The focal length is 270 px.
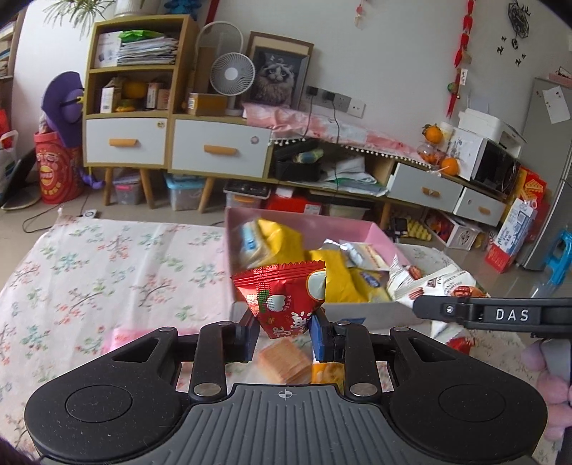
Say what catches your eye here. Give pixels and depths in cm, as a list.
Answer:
- crinkled red foil packet [286, 297]: 12.8 cm

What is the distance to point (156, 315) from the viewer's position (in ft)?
0.812

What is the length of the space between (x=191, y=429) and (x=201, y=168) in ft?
3.354

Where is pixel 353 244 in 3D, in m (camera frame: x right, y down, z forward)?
(0.107, -0.004, 0.416)

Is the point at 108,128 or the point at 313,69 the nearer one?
the point at 108,128

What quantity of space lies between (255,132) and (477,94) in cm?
144.5

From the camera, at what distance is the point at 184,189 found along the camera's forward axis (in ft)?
3.379

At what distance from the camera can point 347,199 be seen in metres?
1.161

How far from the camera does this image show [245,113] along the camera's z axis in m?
0.913

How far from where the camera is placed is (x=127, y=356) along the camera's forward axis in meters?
0.072

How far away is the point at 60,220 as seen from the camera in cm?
32.3

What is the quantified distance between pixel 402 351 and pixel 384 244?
35.9 cm

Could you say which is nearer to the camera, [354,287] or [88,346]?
[88,346]

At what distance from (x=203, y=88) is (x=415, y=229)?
1.277m

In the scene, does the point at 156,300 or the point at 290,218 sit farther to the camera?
the point at 290,218

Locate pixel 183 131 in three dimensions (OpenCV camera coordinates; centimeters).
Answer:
(-37.8, -42.5, 86.3)

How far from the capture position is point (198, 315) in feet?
0.866

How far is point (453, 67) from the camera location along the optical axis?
3.475 ft
